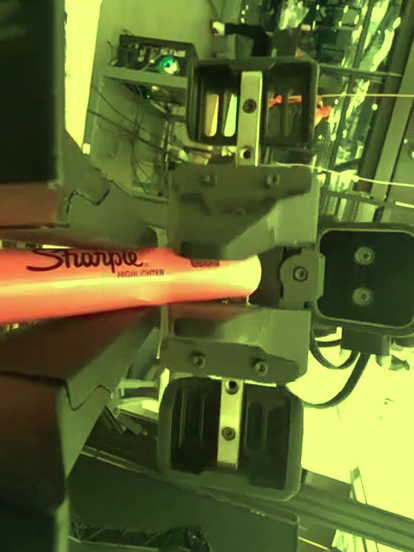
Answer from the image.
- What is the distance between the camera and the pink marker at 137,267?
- 0.1 m
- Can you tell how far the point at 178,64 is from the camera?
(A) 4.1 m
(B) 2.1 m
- (B) 2.1 m
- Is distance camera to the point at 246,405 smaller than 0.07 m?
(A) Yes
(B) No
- (B) No
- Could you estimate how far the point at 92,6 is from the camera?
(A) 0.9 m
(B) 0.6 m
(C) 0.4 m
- (B) 0.6 m
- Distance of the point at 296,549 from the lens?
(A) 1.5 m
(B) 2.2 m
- (B) 2.2 m
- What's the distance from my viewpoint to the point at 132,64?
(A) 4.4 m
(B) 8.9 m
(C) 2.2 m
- (C) 2.2 m
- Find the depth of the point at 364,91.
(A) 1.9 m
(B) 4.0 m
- (B) 4.0 m
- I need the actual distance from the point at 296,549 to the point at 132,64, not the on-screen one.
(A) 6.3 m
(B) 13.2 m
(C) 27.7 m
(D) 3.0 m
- (D) 3.0 m
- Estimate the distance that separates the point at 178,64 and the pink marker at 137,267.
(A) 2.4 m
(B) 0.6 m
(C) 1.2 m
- (A) 2.4 m
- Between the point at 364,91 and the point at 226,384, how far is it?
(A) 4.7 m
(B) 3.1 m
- (A) 4.7 m
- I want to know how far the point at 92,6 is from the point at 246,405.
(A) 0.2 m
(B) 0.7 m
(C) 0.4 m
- (B) 0.7 m
